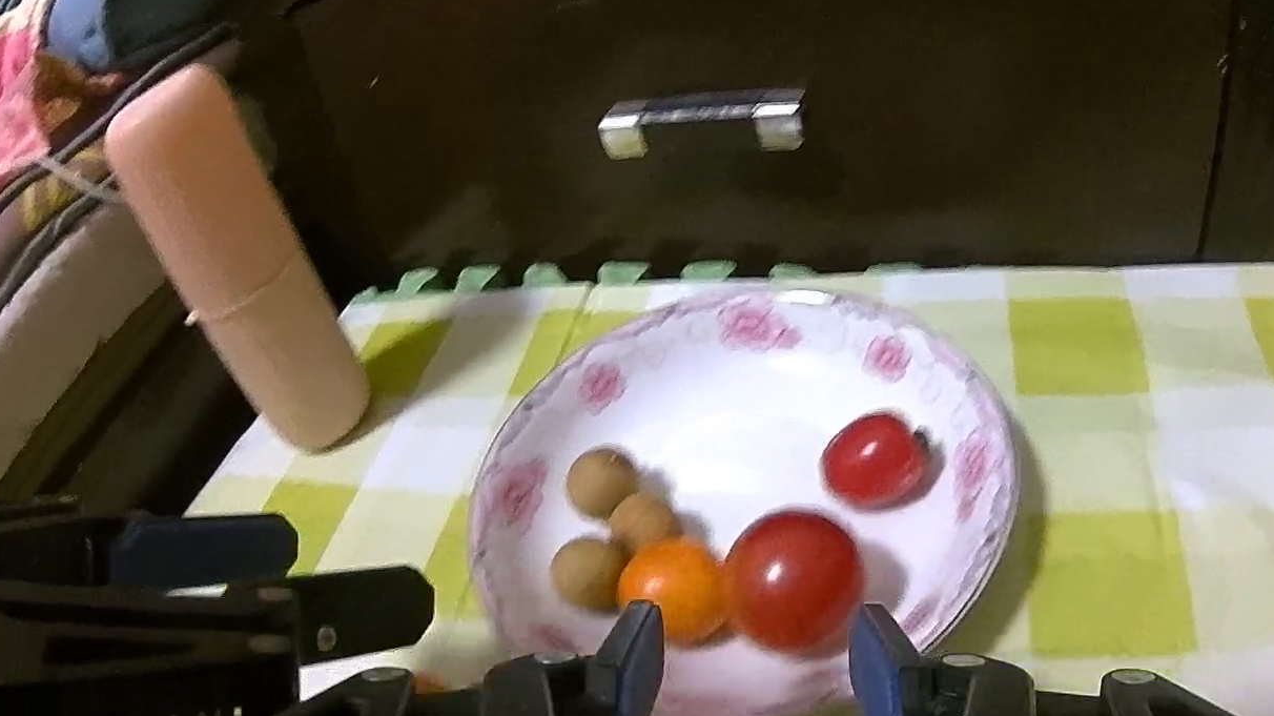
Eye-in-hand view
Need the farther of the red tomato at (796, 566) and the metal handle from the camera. The metal handle
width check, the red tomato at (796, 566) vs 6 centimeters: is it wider Nope
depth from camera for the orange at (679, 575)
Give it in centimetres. Approximately 23 centimeters
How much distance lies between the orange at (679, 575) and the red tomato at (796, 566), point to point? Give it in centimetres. Approximately 4 centimeters
